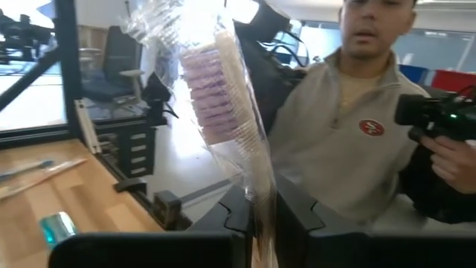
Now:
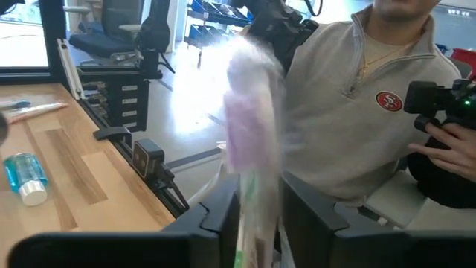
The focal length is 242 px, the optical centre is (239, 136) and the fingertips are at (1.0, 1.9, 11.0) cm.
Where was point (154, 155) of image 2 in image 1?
[172, 205]
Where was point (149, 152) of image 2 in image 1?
[168, 203]
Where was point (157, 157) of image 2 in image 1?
[175, 206]
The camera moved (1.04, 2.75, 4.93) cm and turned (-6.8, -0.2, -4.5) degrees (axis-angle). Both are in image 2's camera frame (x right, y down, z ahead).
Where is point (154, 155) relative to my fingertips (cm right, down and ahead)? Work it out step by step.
Match in image 1: (172, 205)
Lens distortion: small
Without the rotation = (172, 205) rotated by (6.8, 0.2, 4.5) degrees = (171, 170)
Shift in x = 171 - 154 = 17 px
Pixels from centre = 171 - 239 = -68 px
Depth = (focal length * move right - pixels from centre * move ahead) / shift = (242 * 1.04 - (-68) * 4.93) / 17 = (251.68 - (-335.24)) / 17 = 586.92 / 17 = 34.5 cm
Right of the camera = (x - centre x) * depth / focal length = (154 - 239) * 34.5 / 242 = -12.1 cm
Down from the camera = (y - centre y) * depth / focal length = (155 - 136) * 34.5 / 242 = 2.7 cm
From the fingertips = (right, down, depth) - fingertips = (-12.1, 2.7, 34.5) - (1.0, 1.9, 11.0) = (-13.1, 0.8, 23.5) cm
Between the fingers? no
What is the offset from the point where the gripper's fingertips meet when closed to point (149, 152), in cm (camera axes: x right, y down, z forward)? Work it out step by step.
Match in image 1: (168, 203)
Lens distortion: small
Without the rotation = (168, 203) rotated by (6.8, 0.2, 4.5) degrees = (167, 167)
Shift in x = 167 - 149 = 18 px
Pixels from centre = 167 - 239 = -72 px
Depth = (focal length * move right - pixels from centre * move ahead) / shift = (242 * 1.04 - (-72) * 4.93) / 18 = (251.68 - (-354.96)) / 18 = 606.64 / 18 = 33.7 cm
Right of the camera: about -12.7 cm
Down from the camera: about 2.3 cm
From the fingertips = (right, down, depth) - fingertips = (-12.7, 2.3, 33.7) - (1.0, 1.9, 11.0) = (-13.7, 0.4, 22.7) cm
Between the fingers? no
